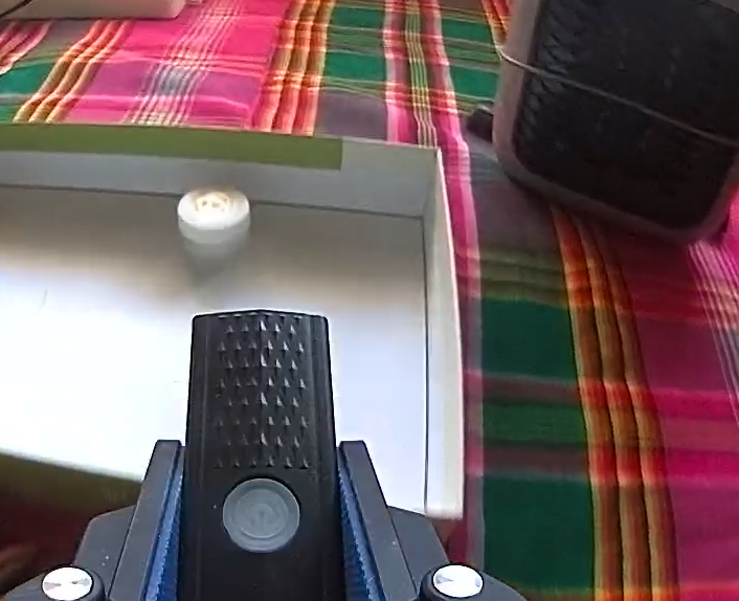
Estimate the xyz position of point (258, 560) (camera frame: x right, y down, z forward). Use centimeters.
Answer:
(-1.7, 4.2, 9.8)

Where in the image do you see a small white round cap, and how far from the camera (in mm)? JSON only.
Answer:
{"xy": [211, 213], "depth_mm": 227}

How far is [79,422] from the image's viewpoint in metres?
0.185

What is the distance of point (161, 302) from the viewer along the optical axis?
0.221m

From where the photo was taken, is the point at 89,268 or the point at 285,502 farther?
the point at 89,268

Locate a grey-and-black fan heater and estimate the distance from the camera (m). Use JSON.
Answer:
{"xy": [645, 67], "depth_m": 0.225}

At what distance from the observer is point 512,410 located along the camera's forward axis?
21.1cm

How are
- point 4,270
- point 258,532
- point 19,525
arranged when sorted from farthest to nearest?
point 4,270
point 19,525
point 258,532

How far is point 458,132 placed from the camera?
32.3 cm

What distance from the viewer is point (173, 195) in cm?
25.7

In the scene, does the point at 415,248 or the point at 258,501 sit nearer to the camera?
the point at 258,501

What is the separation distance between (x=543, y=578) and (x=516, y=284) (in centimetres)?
11.7

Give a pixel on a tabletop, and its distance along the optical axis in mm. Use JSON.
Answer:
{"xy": [728, 433], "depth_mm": 214}

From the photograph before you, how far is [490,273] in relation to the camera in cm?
25.4

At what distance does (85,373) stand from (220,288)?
0.058 m

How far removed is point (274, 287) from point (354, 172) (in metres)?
0.056

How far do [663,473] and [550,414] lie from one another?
4.7 cm

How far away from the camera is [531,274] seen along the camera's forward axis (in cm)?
25.6

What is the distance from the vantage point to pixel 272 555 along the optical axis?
9.9cm

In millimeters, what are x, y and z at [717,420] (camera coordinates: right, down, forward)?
(135, 44, 218)
